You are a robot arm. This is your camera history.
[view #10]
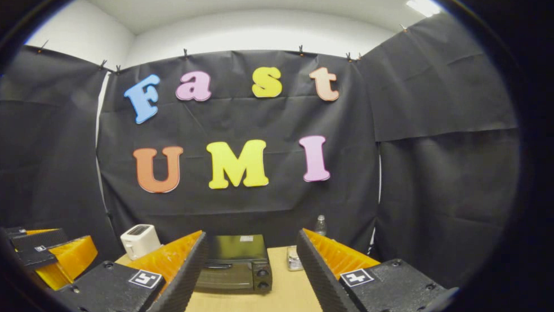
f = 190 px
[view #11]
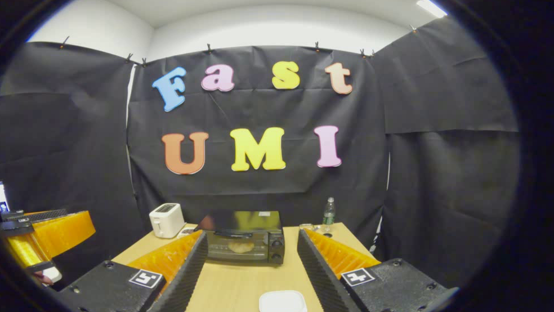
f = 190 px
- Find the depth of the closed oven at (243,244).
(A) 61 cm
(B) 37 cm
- A
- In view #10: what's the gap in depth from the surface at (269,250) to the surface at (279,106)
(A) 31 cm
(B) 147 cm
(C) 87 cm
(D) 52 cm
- A
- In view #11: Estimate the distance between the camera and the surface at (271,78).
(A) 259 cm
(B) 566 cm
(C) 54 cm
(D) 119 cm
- D
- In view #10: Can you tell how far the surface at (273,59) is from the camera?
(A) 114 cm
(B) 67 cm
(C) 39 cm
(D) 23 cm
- A
